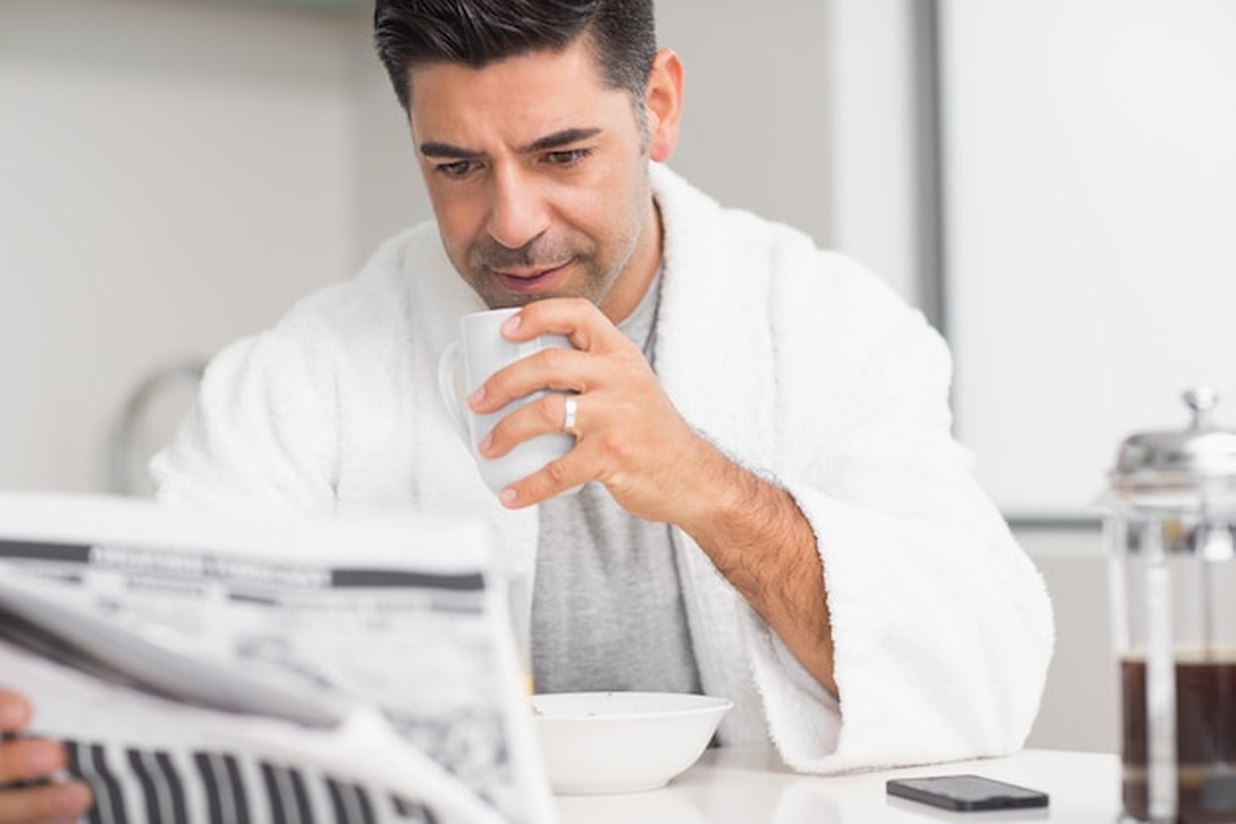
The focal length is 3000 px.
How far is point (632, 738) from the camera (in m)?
1.674
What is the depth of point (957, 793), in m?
1.620
